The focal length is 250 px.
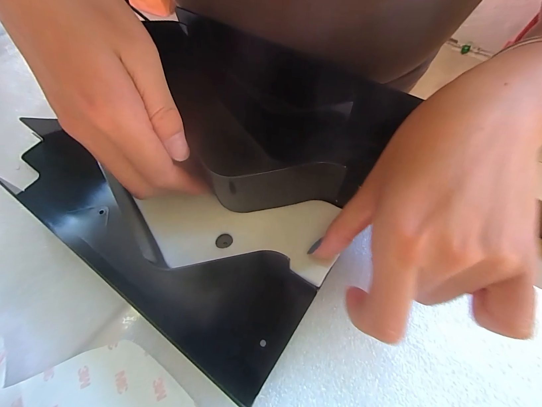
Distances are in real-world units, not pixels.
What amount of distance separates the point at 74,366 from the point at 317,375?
0.134 metres

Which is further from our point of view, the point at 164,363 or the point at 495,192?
the point at 164,363

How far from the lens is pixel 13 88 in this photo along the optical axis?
0.835ft

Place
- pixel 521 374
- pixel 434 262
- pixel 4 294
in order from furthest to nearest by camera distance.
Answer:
pixel 4 294 > pixel 521 374 > pixel 434 262

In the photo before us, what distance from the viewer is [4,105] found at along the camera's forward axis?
9.61 inches

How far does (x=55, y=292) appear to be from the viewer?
16.3cm

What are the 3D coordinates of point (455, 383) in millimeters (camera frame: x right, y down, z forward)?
(96, 94, 131)

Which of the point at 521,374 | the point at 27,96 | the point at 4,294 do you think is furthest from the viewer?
the point at 27,96

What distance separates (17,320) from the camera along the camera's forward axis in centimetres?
15.0

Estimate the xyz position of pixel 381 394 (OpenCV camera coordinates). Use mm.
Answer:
(57, 99, 131)

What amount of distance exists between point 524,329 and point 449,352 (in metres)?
0.051

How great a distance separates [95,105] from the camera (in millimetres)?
114

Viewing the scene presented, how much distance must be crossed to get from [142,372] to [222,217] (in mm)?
97

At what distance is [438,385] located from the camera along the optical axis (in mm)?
131

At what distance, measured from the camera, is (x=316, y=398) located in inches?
5.19

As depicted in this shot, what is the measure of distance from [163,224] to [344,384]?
141mm

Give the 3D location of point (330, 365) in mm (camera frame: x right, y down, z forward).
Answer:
(32, 88, 138)

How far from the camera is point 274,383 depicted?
0.446ft

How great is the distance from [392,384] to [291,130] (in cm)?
17.5

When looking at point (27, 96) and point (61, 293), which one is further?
point (27, 96)

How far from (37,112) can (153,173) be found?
7.81 inches

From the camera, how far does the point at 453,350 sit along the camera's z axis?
0.454 feet

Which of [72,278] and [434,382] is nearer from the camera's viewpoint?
[434,382]
